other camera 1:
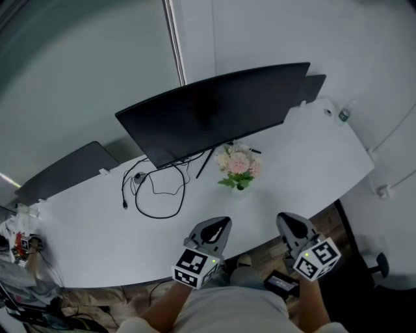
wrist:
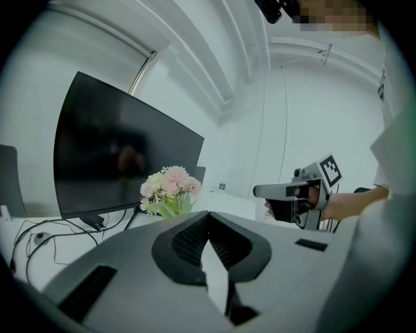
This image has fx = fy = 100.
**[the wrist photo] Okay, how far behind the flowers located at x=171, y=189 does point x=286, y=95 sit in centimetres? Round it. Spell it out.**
Seventy centimetres

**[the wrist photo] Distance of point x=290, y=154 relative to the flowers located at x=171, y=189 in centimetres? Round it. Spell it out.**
One hundred twenty-two centimetres

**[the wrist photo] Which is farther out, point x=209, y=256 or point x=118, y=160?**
Point x=209, y=256

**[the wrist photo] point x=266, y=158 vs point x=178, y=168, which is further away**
Point x=266, y=158

